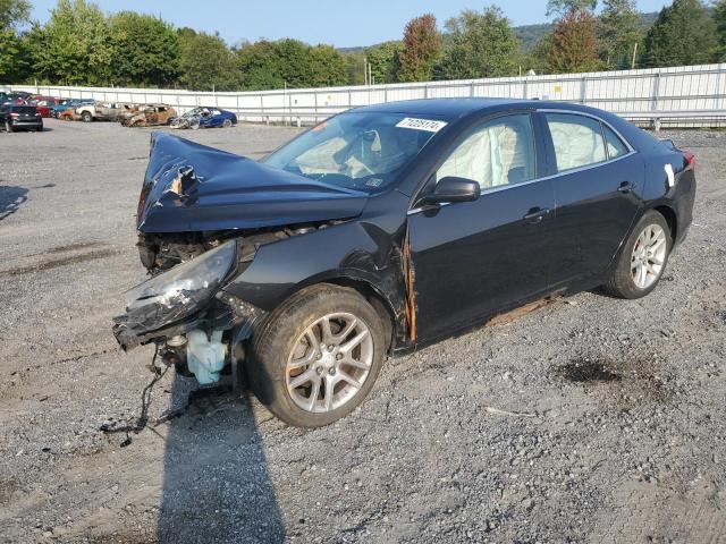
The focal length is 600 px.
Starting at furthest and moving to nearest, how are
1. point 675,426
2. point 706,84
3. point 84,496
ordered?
1. point 706,84
2. point 675,426
3. point 84,496

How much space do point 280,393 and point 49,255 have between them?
509 cm

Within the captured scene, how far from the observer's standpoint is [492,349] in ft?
14.2

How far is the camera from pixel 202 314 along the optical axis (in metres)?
2.95

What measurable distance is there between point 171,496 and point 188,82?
80627 millimetres

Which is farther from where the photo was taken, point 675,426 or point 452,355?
point 452,355

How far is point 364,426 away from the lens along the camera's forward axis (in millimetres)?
3391

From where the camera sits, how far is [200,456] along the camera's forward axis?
123 inches

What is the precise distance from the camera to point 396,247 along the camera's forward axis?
3.43m

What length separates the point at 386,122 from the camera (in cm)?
418

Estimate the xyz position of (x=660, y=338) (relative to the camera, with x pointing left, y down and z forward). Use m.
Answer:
(-2.23, 0.50, 4.48)

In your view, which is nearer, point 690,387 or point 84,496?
point 84,496

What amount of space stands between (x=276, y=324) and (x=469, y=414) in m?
1.27

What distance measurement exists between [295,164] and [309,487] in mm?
2282

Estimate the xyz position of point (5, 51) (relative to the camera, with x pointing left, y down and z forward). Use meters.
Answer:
(39.19, -24.16, 65.69)

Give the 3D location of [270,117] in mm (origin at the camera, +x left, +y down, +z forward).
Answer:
(5876, -9842, 38125)

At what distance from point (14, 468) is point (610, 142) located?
458 cm

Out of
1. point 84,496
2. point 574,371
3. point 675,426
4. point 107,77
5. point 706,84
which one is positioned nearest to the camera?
point 84,496

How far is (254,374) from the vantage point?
3092mm

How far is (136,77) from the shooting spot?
76.1 metres

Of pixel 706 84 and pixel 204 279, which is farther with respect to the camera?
pixel 706 84

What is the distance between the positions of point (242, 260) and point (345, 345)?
779 millimetres

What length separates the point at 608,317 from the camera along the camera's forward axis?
4.85 meters
